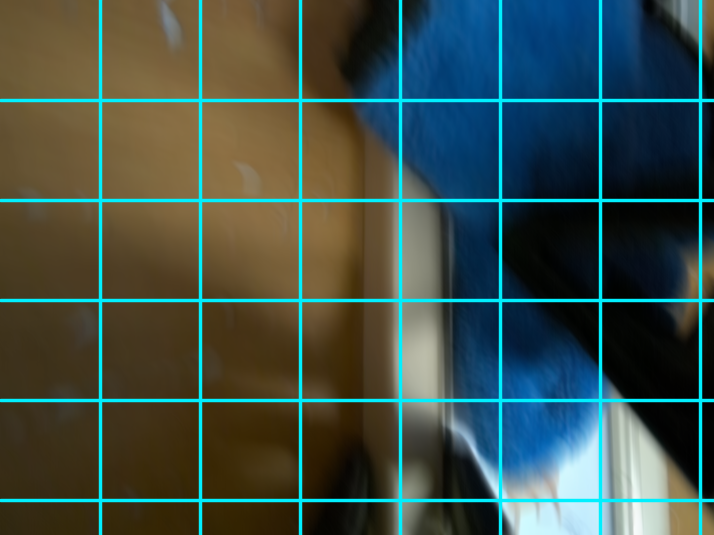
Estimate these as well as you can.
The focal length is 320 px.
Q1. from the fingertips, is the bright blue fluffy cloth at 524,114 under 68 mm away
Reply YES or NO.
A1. NO

